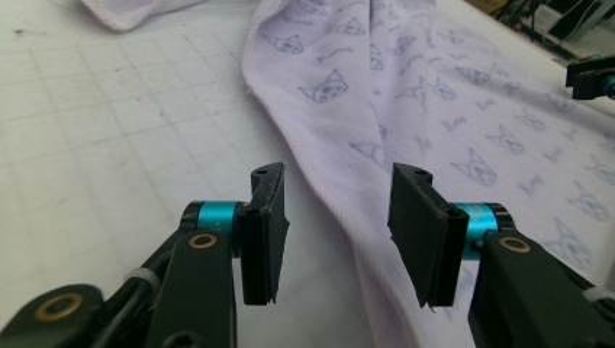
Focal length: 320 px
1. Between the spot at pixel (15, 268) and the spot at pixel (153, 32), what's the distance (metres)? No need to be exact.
0.15 metres
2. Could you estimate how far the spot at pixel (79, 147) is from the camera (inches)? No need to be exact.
5 inches
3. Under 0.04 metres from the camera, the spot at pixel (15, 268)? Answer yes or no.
no
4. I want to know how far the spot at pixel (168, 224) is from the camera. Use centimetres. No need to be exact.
12 centimetres
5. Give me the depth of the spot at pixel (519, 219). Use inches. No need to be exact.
7 inches
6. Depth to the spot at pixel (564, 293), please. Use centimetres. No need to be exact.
6 centimetres
